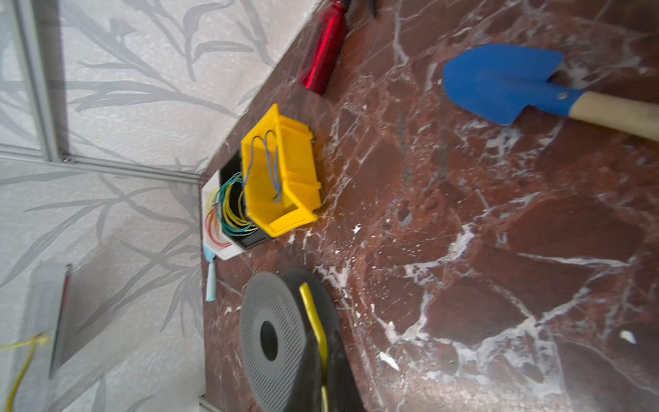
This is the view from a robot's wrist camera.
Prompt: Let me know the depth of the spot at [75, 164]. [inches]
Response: The camera is separated from the spot at [75, 164] by 28.3 inches.

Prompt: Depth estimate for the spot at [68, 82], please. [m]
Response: Along the camera's viewing axis, the spot at [68, 82] is 0.515 metres out.

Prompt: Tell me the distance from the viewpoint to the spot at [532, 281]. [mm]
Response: The depth of the spot at [532, 281] is 197 millimetres.

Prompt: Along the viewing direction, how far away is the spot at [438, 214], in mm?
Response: Seen from the camera, the spot at [438, 214] lies at a depth of 256 millimetres.

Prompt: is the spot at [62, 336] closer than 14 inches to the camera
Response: nope

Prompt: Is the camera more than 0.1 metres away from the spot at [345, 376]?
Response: nope

